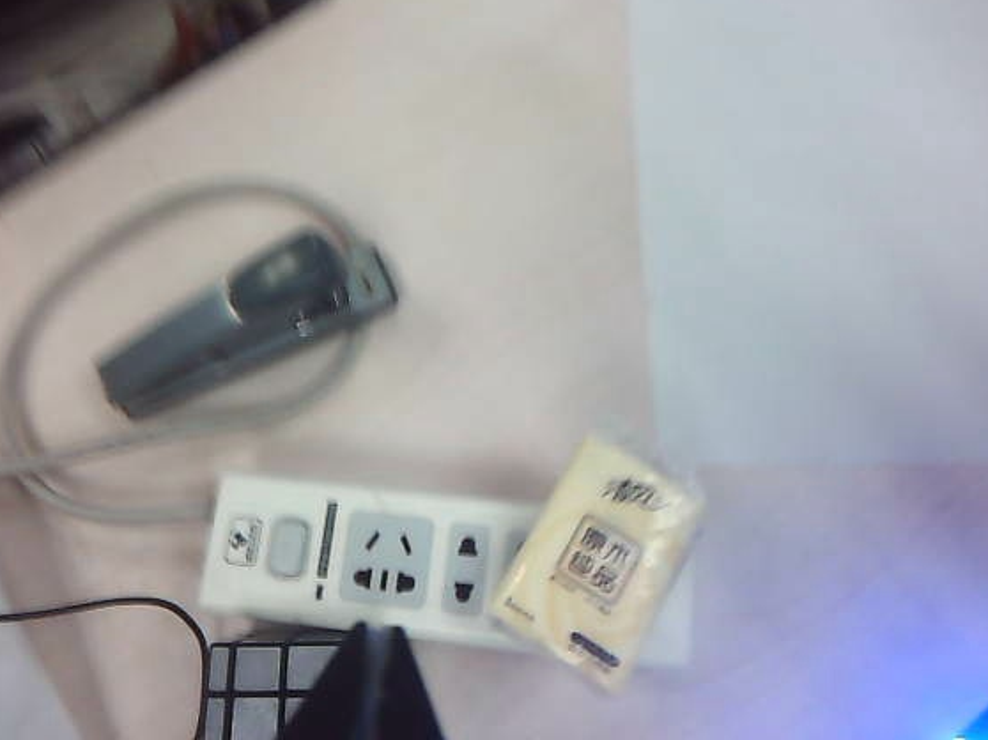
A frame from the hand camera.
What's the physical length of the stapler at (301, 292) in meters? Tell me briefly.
Best guess, 0.132 metres.
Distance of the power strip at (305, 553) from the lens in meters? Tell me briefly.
Approximately 0.323 metres.
